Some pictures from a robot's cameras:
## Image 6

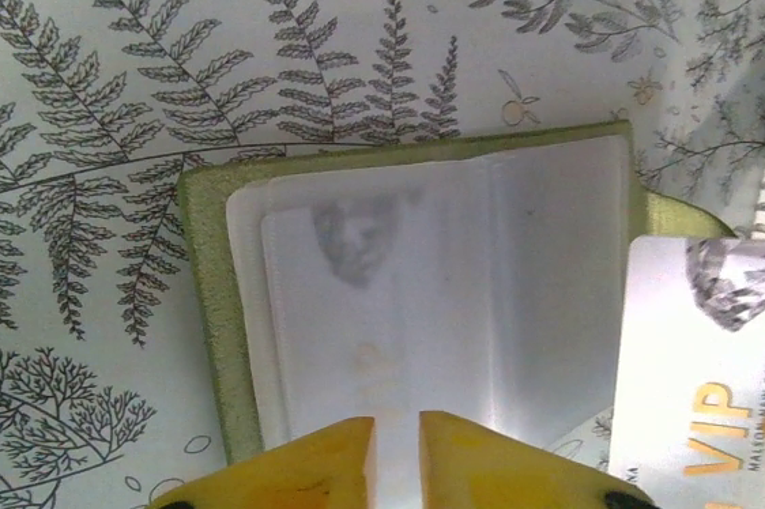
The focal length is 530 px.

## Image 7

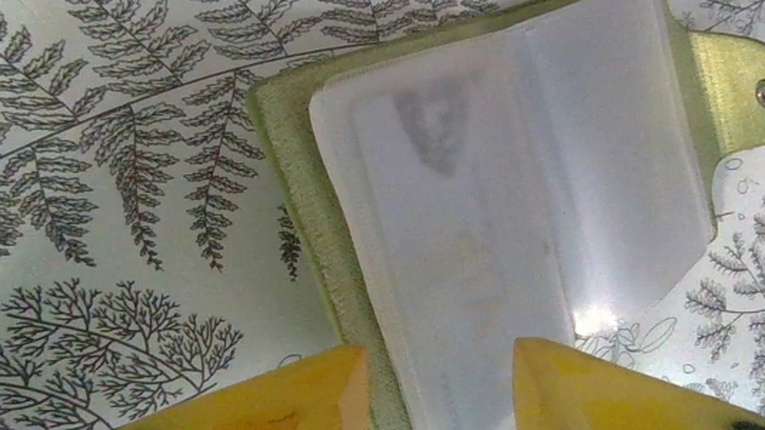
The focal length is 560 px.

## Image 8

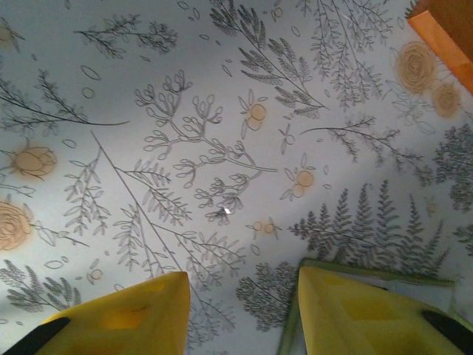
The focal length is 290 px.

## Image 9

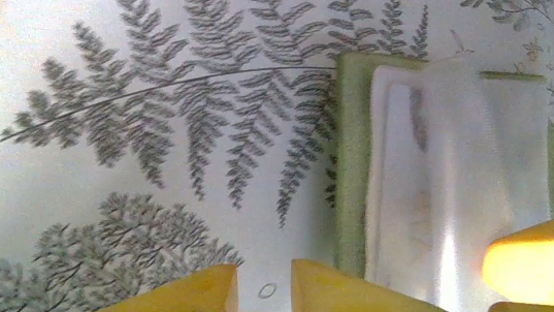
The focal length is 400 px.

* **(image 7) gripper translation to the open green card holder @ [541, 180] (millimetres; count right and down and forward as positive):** (+28, -1, +67)
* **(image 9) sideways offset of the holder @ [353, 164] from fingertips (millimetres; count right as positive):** +30
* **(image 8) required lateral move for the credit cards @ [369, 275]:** right
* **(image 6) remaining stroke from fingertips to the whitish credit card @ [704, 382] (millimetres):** 28
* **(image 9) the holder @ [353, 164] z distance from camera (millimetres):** 135
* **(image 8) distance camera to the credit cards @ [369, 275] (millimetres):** 223
